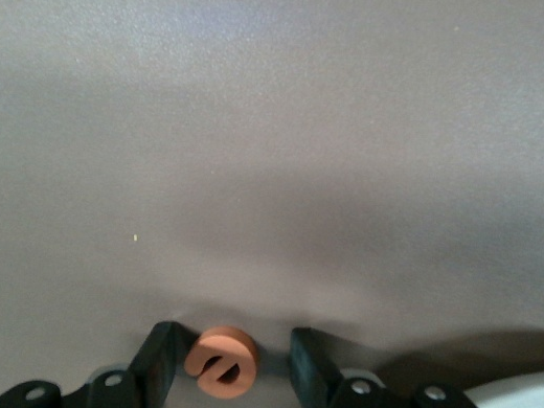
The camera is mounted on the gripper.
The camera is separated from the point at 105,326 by 0.155 meters.
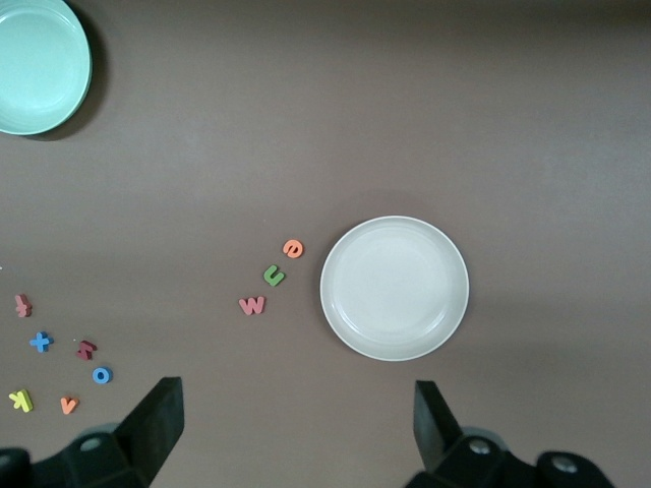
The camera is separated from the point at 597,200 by 0.523 meters.
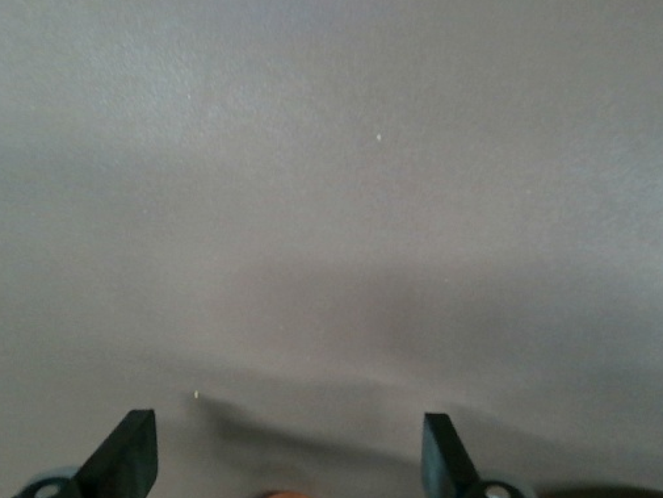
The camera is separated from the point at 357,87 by 0.161 meters.
